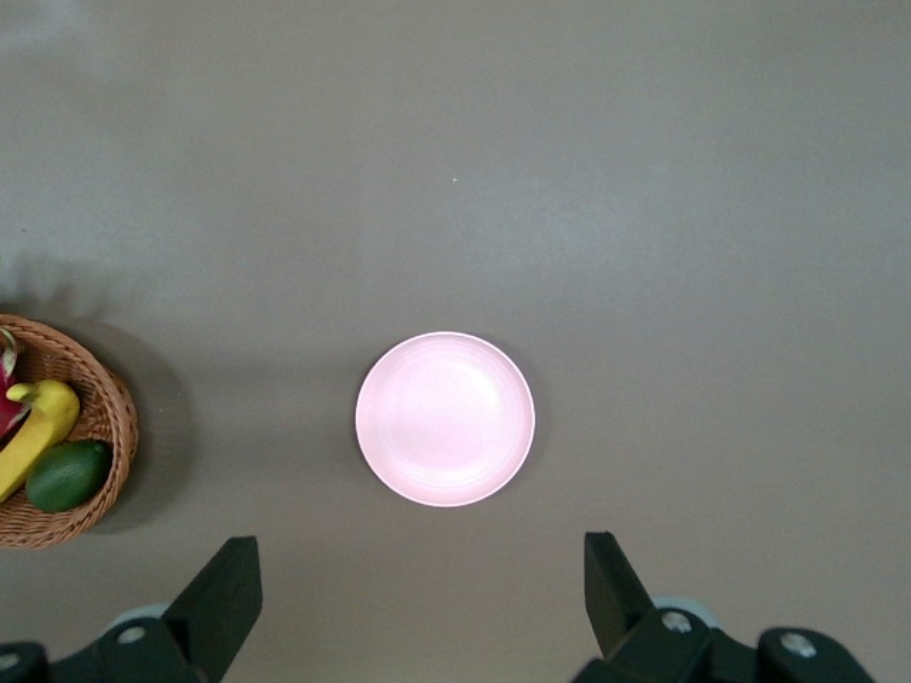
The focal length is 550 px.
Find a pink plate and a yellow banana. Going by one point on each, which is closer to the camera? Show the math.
Pink plate: pixel (444, 419), depth ≈ 62.4 cm
Yellow banana: pixel (51, 399), depth ≈ 55.8 cm
Comparison: 55.8 < 62.4
Closer: yellow banana
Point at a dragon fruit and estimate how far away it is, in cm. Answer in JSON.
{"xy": [14, 411], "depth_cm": 57.4}
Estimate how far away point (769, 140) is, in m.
0.596
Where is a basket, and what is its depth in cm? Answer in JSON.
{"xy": [49, 355], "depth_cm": 60.5}
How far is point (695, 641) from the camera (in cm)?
9.8
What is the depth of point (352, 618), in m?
0.658
